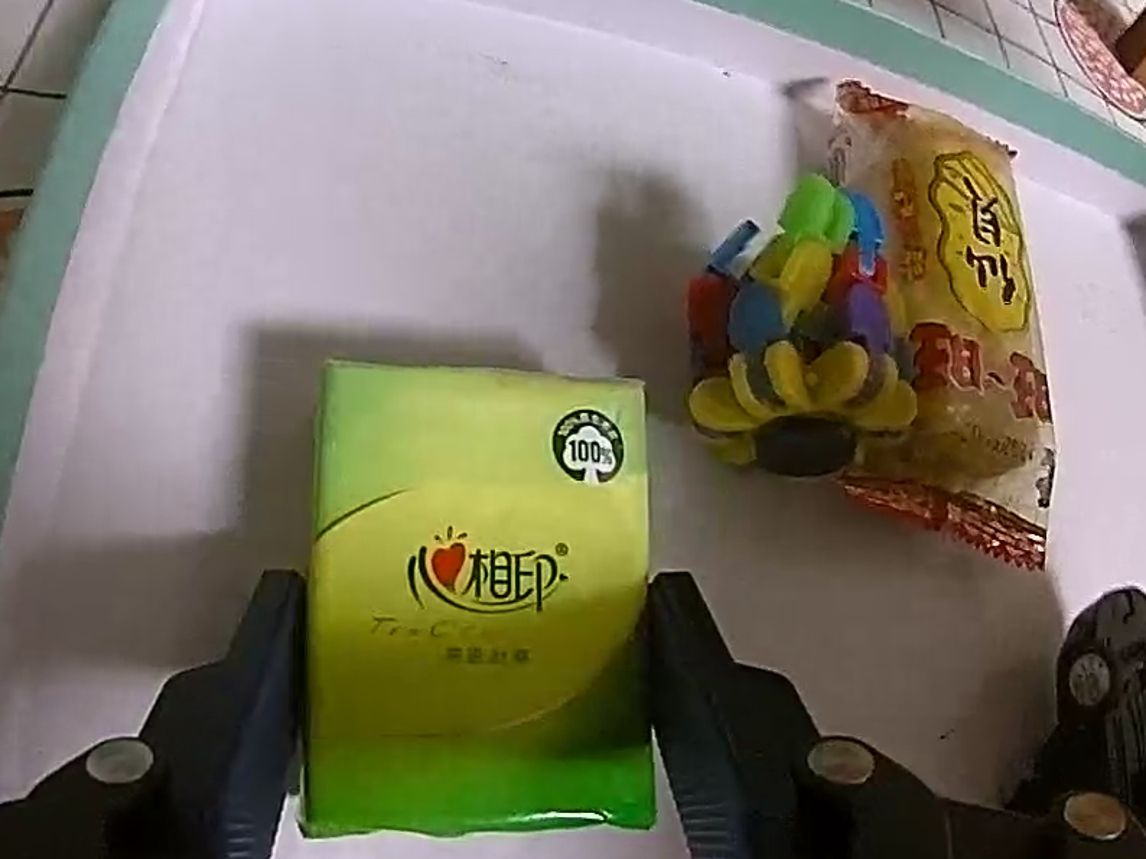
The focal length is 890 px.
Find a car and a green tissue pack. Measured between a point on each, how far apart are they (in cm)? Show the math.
Car: at (1125, 663), depth ≈ 13.2 cm
Green tissue pack: at (475, 504), depth ≈ 11.5 cm
Offset in the image plane ≈ 13.5 cm
Depth offset = 13.2 − 11.5 = 1.7 cm
Total distance = √(offset in the image plane² + depth offset²) = √(13.5² + 1.7²) = 13.6 cm
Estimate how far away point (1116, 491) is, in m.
0.183
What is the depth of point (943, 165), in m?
0.164
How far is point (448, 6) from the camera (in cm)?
18.4
